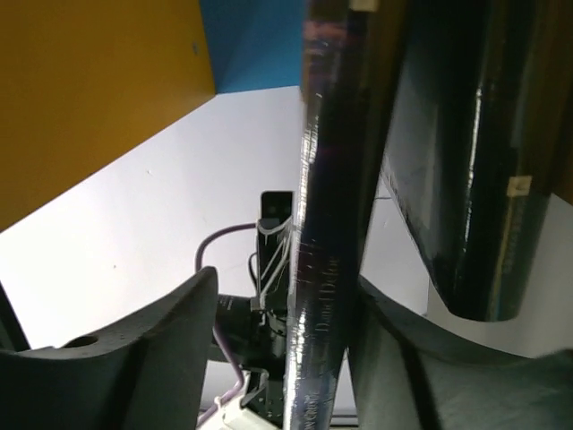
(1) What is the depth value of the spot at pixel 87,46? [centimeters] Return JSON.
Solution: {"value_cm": 12.2}
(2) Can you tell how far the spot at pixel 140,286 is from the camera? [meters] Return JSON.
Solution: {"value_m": 0.752}
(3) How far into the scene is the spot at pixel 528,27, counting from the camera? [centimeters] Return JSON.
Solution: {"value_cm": 5.5}
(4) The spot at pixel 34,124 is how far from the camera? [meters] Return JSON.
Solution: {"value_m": 0.098}
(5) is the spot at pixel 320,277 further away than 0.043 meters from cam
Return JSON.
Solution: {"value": true}
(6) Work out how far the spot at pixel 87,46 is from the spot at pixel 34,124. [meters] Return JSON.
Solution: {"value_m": 0.042}
